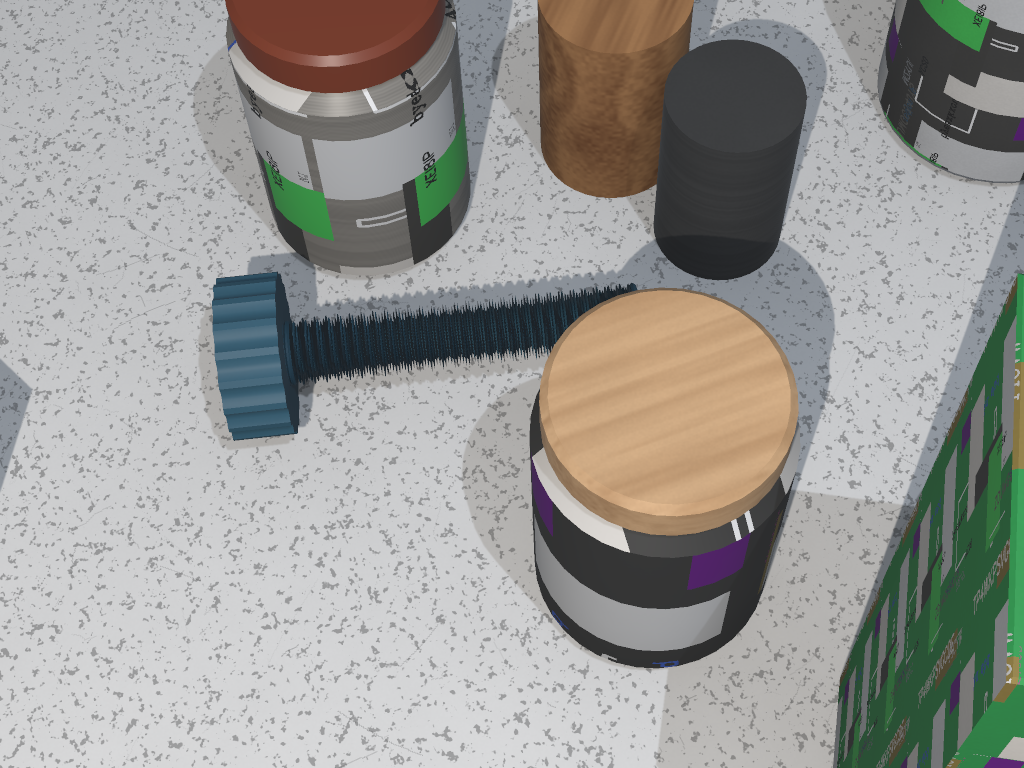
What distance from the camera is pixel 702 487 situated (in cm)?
38.3

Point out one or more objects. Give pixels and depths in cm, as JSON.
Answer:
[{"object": "bolt", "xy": [292, 352], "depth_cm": 48.9}]

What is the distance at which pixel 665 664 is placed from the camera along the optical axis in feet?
1.522

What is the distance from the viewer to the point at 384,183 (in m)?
0.489

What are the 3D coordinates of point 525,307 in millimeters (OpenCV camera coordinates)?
(4, -22, 493)

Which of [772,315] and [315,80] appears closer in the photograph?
[315,80]

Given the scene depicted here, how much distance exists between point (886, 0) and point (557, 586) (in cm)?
25.8

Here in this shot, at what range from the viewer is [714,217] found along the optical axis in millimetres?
502

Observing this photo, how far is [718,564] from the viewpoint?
0.406m

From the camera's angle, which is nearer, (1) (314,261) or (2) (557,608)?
(2) (557,608)

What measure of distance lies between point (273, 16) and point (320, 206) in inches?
2.64

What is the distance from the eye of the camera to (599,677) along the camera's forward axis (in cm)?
47.2

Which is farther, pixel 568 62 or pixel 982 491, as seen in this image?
pixel 568 62

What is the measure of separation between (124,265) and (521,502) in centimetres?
15.2

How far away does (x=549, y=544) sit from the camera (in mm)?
431

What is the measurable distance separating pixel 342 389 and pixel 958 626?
0.852 ft

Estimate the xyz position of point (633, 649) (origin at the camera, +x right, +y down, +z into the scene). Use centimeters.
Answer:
(3.3, 7.1, 45.5)

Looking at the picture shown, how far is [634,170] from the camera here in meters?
0.536
